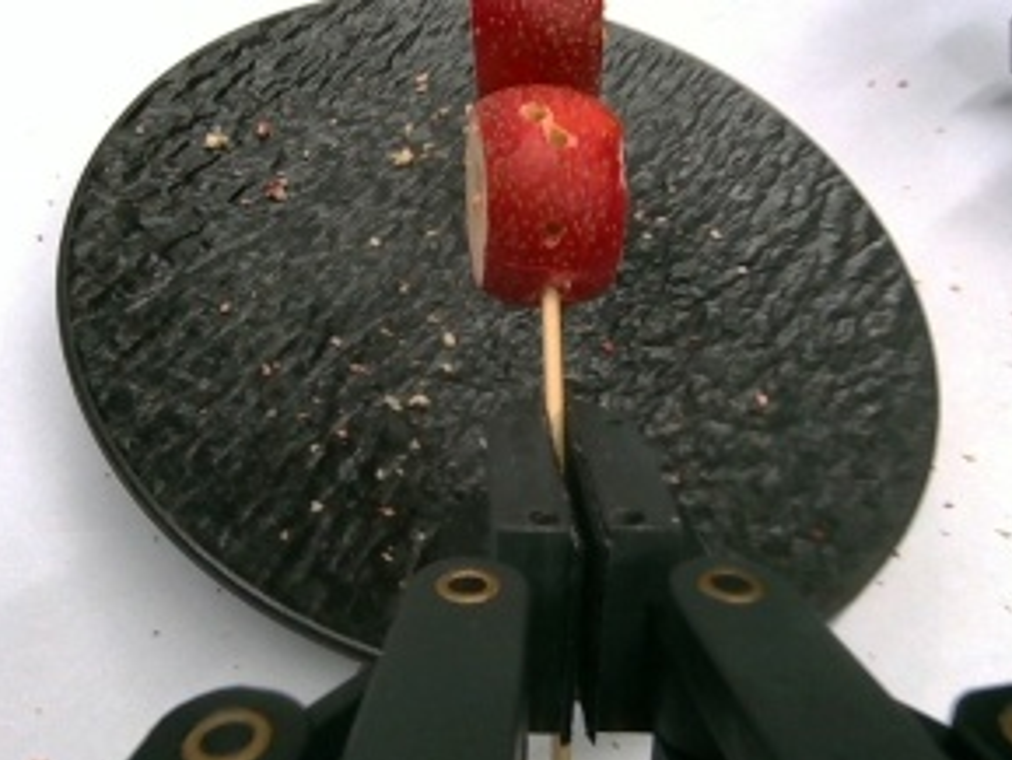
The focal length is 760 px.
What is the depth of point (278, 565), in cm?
13.6
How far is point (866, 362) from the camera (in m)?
0.191
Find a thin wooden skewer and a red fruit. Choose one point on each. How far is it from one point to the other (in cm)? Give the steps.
Thin wooden skewer: at (555, 302), depth ≈ 10.2 cm
Red fruit: at (544, 141), depth ≈ 9.7 cm
Offset in the image plane ≈ 2.0 cm
Depth offset = 10.2 − 9.7 = 0.5 cm
Straight-line distance = √(offset in the image plane² + depth offset²) = √(2.0² + 0.5²) = 2.1 cm
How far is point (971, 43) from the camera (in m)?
0.321
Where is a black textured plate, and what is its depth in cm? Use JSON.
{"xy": [299, 358], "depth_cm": 17.0}
